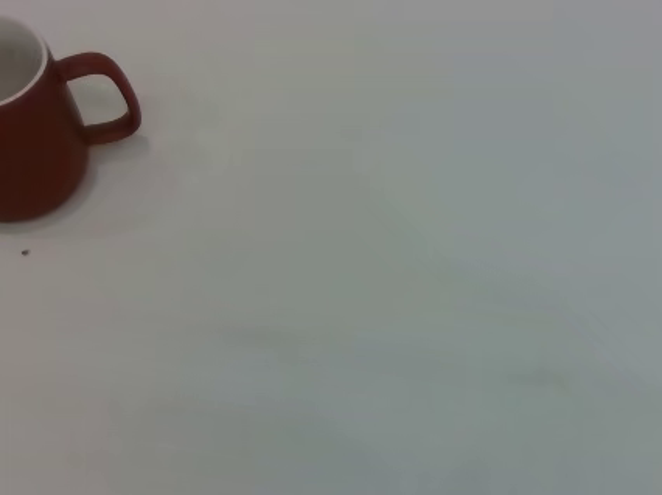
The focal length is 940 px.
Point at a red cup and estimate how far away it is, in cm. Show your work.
Position in the image: (17, 137)
Endpoints: (48, 47), (48, 213)
Apparent size = 213 − 47 = 166 px
Actual size ≈ 9.2 cm
Depth = focal length × actual size / apparent size = 940 × 9.2 / 166 = 52.1 cm
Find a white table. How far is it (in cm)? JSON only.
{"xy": [454, 373], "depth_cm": 52.7}
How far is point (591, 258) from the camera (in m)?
0.575
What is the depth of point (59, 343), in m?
0.512
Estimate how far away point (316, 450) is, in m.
0.495
